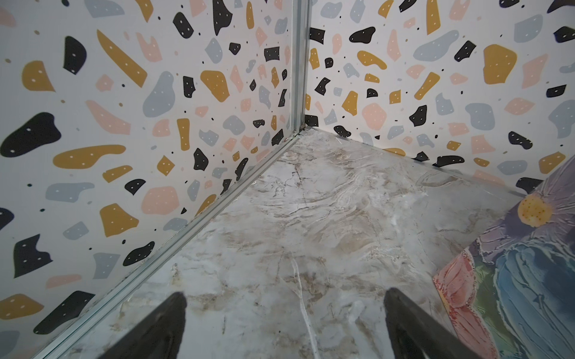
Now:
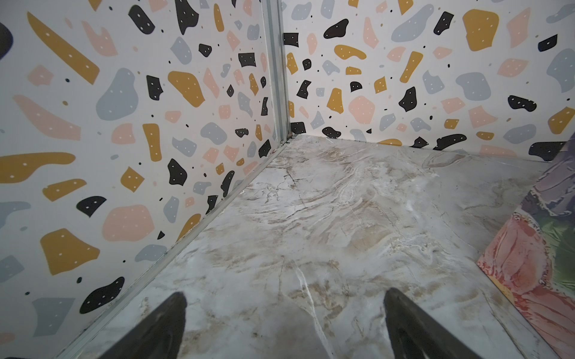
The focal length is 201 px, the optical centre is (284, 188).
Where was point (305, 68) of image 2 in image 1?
[327, 66]
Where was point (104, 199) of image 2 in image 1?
[144, 181]
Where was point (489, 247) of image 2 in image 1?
[443, 269]
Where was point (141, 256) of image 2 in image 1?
[168, 226]
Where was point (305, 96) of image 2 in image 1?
[322, 92]
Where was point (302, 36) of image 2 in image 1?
[328, 34]
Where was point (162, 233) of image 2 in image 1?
[184, 209]
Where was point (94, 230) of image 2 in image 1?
[136, 205]
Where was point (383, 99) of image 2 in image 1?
[396, 110]
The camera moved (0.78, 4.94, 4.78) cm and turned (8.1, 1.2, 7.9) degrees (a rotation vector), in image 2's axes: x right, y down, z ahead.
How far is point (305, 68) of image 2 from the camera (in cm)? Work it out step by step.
In image 1: (327, 66)
Lens distortion: small, but non-square pixels can throw off triangulation
Estimated depth ≈ 47.7 cm
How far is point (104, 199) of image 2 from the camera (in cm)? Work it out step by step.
In image 1: (144, 181)
Lens distortion: small
Without the rotation = (144, 181) rotated by (-8.1, -1.2, -7.9) degrees = (138, 230)
Shift in x = 138 - 104 = 34 px
Pixels from centre = 138 - 284 = -146 px
Depth = (focal length * move right - pixels from centre * move ahead) / shift = (201 * 0.78 - (-146) * 4.78) / 34 = (156.78 - (-697.88)) / 34 = 854.66 / 34 = 25.1 cm
